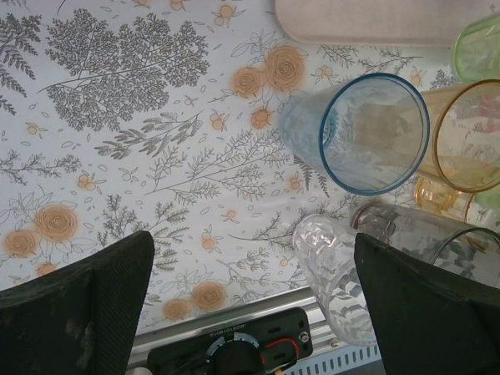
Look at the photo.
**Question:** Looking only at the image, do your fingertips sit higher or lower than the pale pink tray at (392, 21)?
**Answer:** Lower.

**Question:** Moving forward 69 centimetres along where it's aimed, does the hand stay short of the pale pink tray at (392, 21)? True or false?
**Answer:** False.

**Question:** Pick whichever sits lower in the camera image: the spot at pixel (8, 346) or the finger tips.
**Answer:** The spot at pixel (8, 346).

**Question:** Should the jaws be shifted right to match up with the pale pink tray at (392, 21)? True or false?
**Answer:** True.

